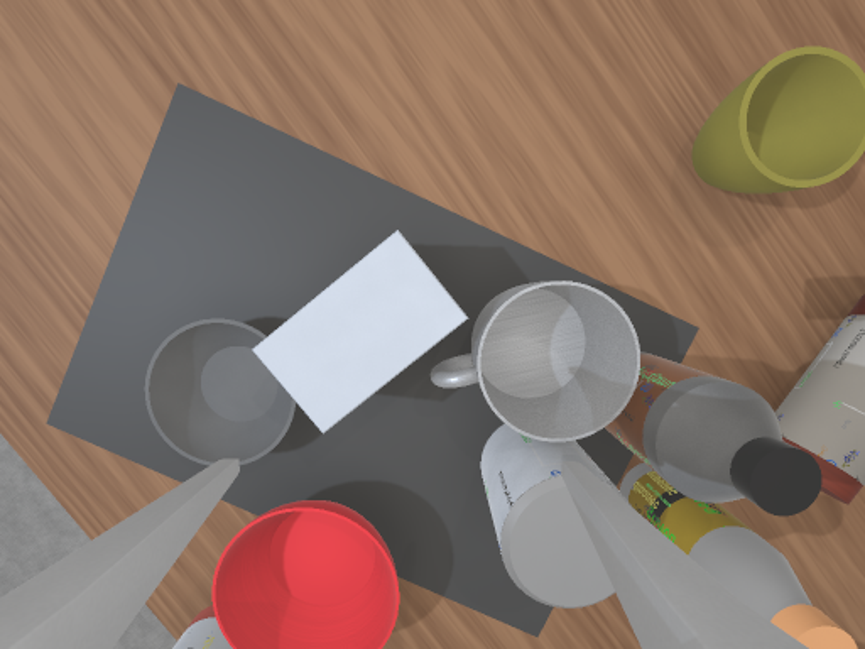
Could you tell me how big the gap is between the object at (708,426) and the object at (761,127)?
about 11.4 centimetres

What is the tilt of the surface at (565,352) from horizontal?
about 0°

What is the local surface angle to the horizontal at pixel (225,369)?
about 0°

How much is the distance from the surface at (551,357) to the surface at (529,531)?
about 13.5 centimetres

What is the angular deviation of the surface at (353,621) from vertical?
about 29°

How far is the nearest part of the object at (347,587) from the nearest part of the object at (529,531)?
about 7.3 centimetres

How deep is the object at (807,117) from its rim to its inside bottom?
about 6.5 centimetres

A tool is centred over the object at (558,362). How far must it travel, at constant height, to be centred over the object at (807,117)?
about 19.3 centimetres

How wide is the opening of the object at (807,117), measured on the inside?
about 6.8 centimetres

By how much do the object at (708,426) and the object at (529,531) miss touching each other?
about 2.3 centimetres

